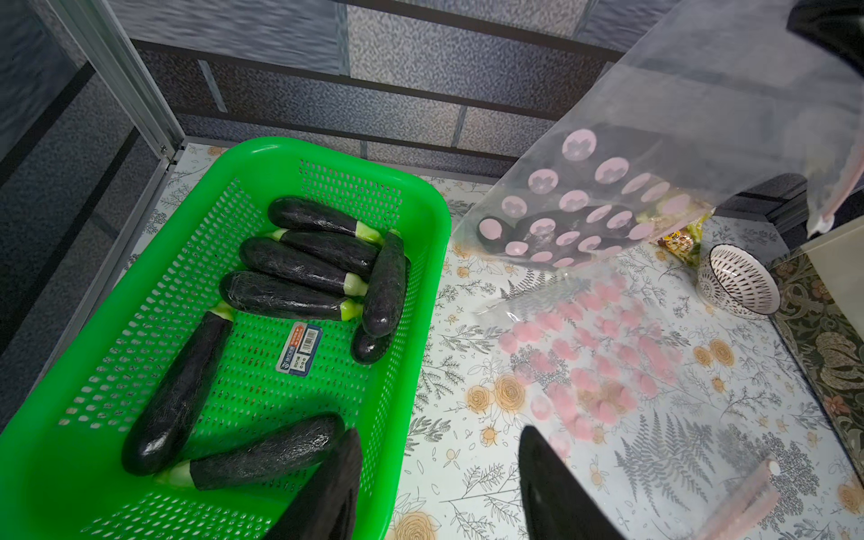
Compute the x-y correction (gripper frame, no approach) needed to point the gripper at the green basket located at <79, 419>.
Left 25.4 centimetres, down 9.9 centimetres.
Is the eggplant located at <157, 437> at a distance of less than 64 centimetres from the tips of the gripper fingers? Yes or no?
Yes.
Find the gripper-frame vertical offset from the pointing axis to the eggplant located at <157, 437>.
Down 14.2 centimetres.
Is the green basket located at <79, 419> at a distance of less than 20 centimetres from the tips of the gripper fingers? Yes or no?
No.
